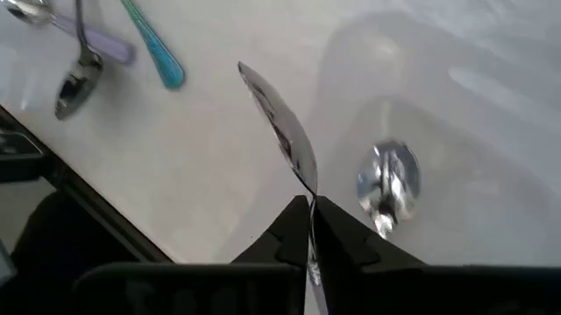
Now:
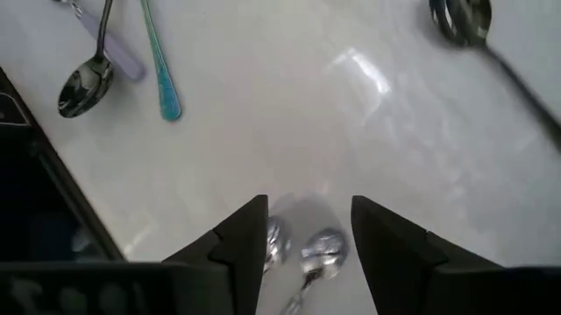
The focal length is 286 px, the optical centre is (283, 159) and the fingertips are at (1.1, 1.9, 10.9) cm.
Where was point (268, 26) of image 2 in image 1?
out of view
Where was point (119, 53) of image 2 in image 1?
[102, 41]
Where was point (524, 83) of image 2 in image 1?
out of view
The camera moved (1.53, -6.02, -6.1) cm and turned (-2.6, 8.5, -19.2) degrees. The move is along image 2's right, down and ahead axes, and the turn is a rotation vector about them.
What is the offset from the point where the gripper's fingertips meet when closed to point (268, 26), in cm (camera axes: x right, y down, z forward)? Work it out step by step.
Match in image 1: out of view, so can't triangulate
Depth ~ 25.6 cm
Right of the camera = (x - centre x) * depth / focal length = (268 - 283) * 25.6 / 286 = -1.3 cm
Down from the camera = (y - centre y) * depth / focal length = (26 - 159) * 25.6 / 286 = -11.9 cm
Offset = (right, down, depth) - fingertips = (-1.3, -11.9, 25.6) - (1.1, 1.9, 10.9) = (-2.4, -13.8, 14.7) cm
Is that point where the fingertips would close? no
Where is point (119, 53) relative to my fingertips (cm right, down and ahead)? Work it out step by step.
Match in image 1: (102, 41)
Lens distortion: small
With the camera's turn undone = (102, 41) rotated by (2.6, -8.5, 19.2) degrees = (91, -56)
Disparity in y = -56 - 53 = -109 px
Pixels from centre = -56 - 159 = -215 px
Depth = (focal length * move down - pixels from centre * move ahead) / disparity = (286 * (-6.02) - (-215) * (-6.1)) / (-109) = (-1721.72 - 1311.5) / (-109) = -3033.22 / (-109) = 27.8 cm
Right of the camera ~ -16.2 cm
Down from the camera ~ -10.5 cm
Offset = (right, down, depth) - fingertips = (-16.2, -10.5, 27.8) - (1.1, 1.9, 10.9) = (-17.3, -12.4, 16.9) cm
Is that point where the fingertips would close? no
